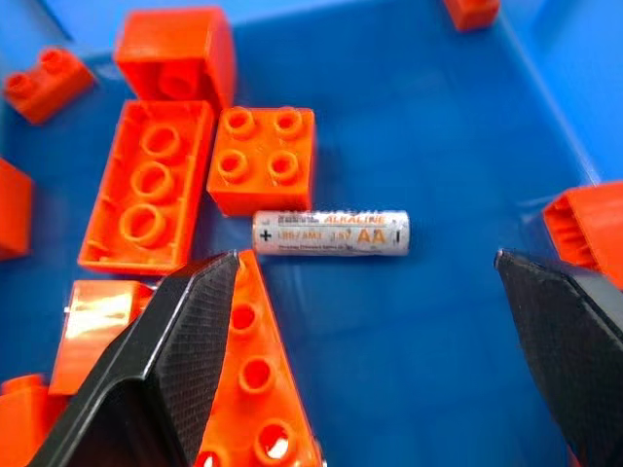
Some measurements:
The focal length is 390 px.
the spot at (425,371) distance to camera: 11.2cm
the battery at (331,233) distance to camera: 12.0cm
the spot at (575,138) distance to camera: 13.6cm
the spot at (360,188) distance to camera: 13.7cm
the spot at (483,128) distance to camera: 14.2cm
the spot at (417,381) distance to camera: 11.1cm
